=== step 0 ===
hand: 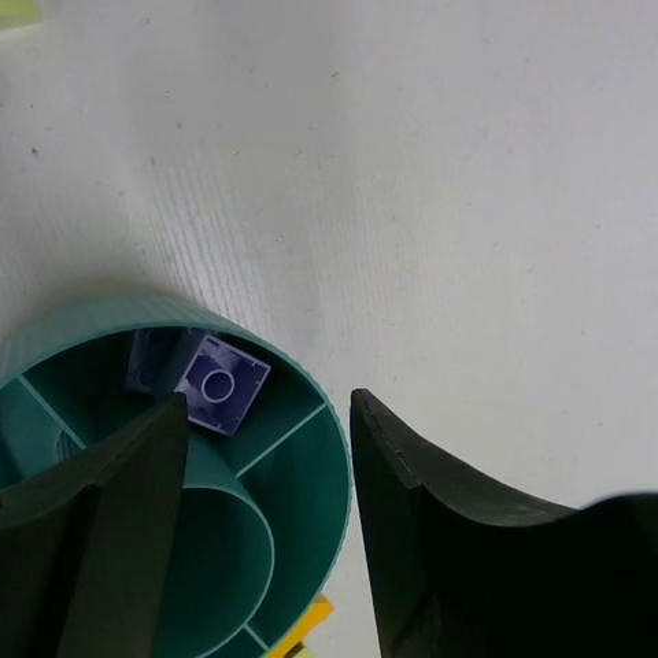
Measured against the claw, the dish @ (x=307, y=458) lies right.
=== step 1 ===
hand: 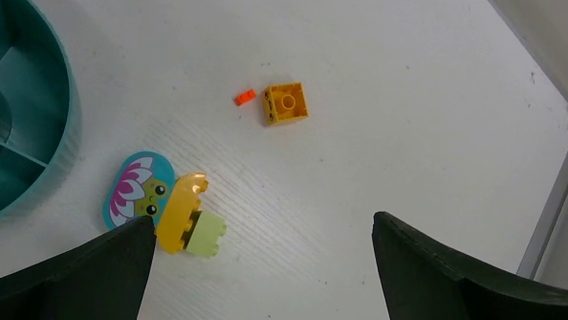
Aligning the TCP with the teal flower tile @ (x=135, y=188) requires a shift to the left.
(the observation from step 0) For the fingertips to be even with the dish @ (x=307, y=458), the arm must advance 3 centimetres.
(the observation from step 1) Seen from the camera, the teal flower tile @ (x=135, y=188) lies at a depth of 26 centimetres.
